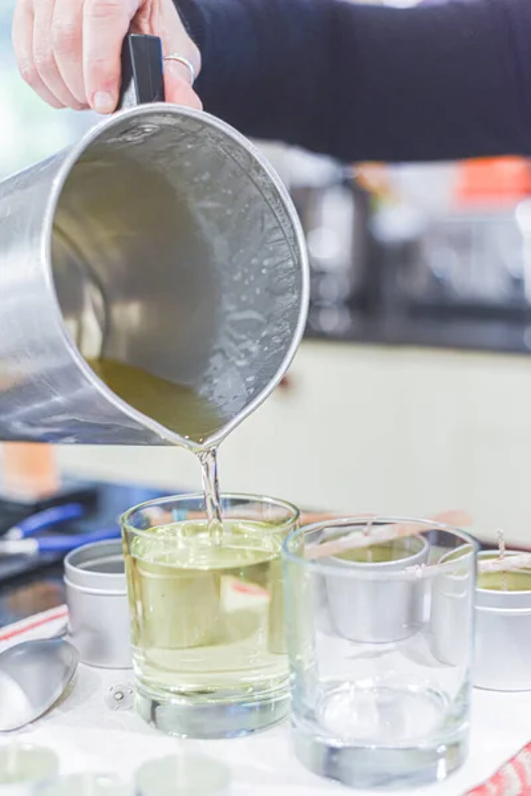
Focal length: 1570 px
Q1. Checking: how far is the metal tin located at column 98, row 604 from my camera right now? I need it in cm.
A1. Approximately 71.2 centimeters

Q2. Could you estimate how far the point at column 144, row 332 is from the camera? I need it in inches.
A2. Approximately 30.9 inches

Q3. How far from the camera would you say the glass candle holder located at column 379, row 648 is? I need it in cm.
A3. Approximately 64.3 centimeters

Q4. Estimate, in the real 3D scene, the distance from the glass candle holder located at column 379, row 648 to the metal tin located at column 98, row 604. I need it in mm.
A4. Approximately 140 millimeters

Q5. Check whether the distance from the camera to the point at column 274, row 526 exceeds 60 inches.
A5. No

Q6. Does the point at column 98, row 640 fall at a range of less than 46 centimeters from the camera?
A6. No

